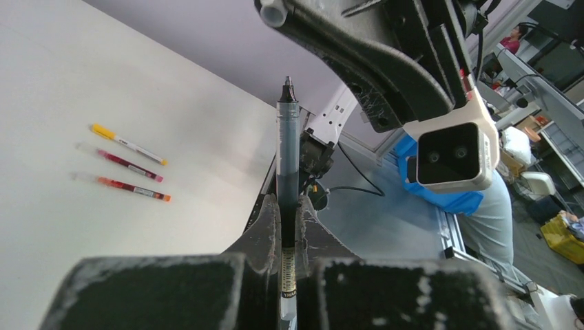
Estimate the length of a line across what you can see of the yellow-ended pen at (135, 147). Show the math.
Actual size ~ 14.3 cm
Edges: (92, 126), (166, 163)
Size in pixels = sqrt((166 - 92)**2 + (163 - 126)**2) = 83 px
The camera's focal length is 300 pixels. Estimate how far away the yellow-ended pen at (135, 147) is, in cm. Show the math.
Distance from the camera = focal length * actual size / size in pixels = 300 * 14.3 / 83 = 51.7 cm
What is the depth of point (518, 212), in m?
3.116
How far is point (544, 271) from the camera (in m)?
2.544
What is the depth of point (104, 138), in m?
0.526
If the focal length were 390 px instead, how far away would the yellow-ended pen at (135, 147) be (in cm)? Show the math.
Distance from the camera = focal length * actual size / size in pixels = 390 * 14.3 / 83 = 67.2 cm
